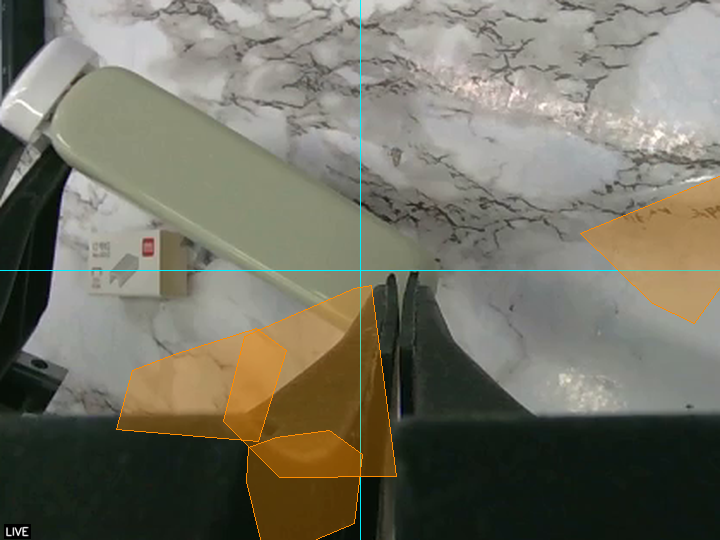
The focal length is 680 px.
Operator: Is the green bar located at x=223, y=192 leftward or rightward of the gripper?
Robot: Left
